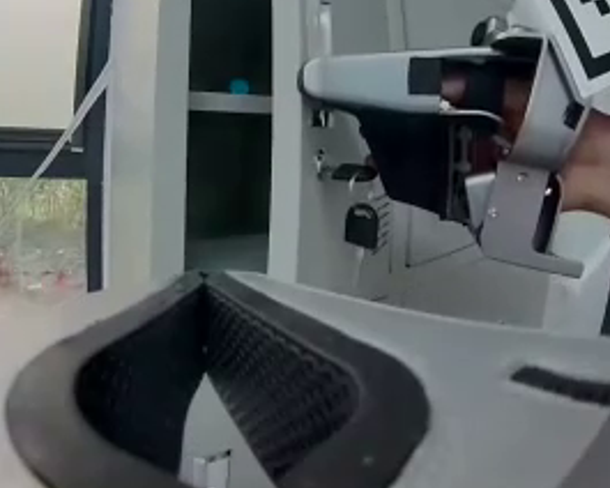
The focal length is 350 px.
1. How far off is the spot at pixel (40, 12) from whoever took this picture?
26.0 inches
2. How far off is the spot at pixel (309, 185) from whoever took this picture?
8.3 inches
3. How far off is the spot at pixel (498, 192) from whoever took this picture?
7.0 inches
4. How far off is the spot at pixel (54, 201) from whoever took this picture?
36.2 inches
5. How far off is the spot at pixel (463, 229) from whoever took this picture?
21.7 inches
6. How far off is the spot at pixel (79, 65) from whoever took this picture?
29.7 inches
